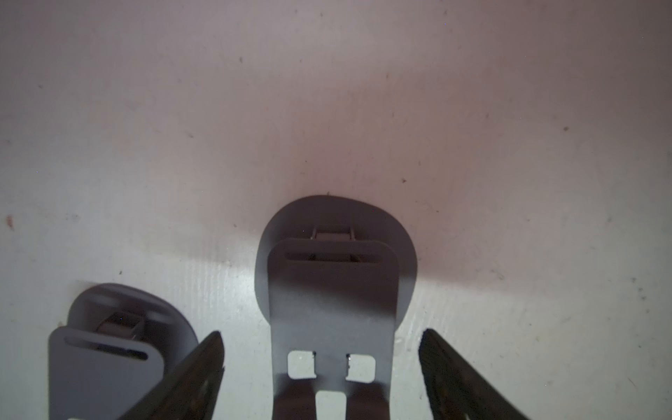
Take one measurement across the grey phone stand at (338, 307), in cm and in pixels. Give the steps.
Physical span ≈ 8.1 cm
Edges: (260, 307), (407, 307)
Span in the image = 407 − 260 = 147 px
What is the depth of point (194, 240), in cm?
12.8
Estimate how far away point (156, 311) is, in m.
0.137
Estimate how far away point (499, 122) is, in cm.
10.7
